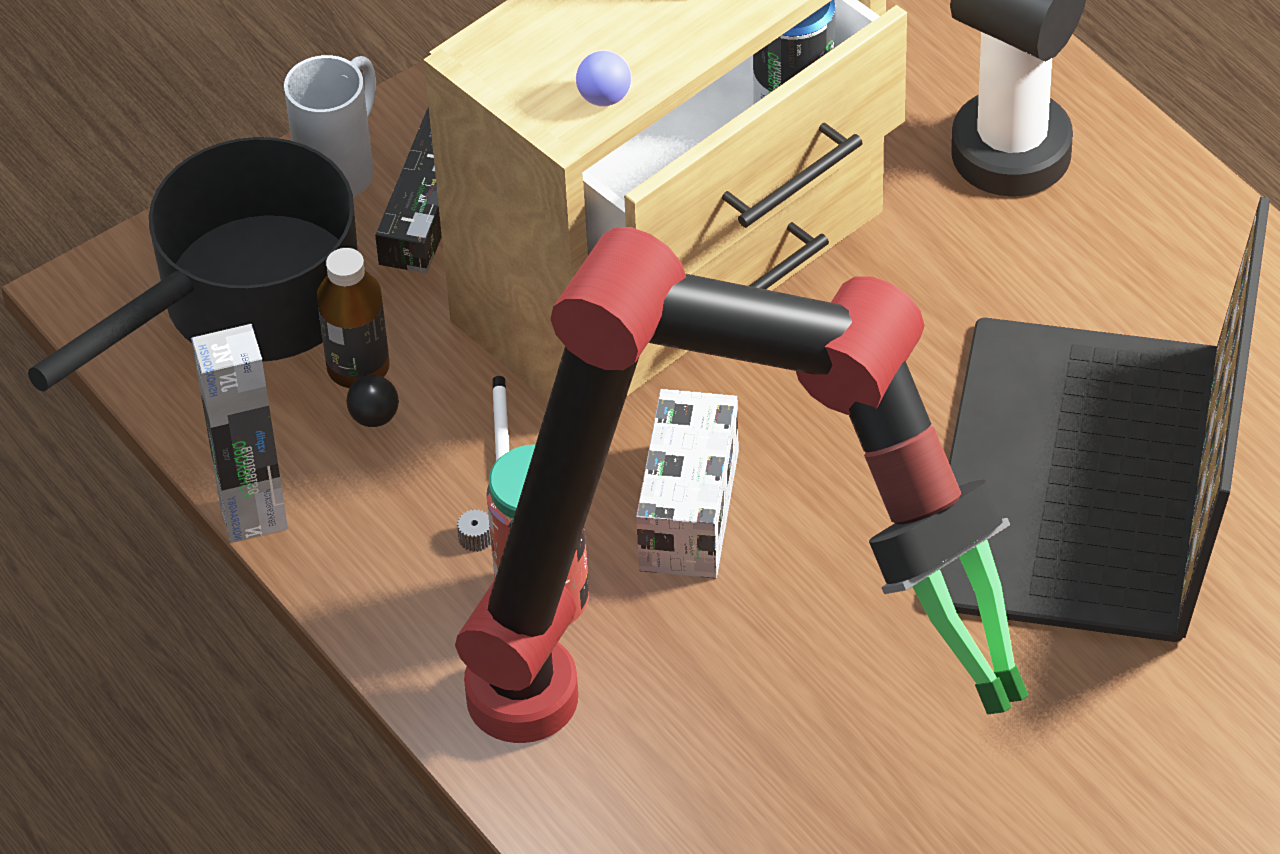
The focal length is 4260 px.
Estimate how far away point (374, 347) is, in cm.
348.6
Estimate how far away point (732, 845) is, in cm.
321.3
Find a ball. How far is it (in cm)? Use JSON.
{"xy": [372, 401], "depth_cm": 345.7}
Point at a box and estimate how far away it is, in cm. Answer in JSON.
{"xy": [240, 432], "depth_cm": 331.8}
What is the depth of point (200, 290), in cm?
348.0
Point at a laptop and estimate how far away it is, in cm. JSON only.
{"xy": [1104, 464], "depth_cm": 342.1}
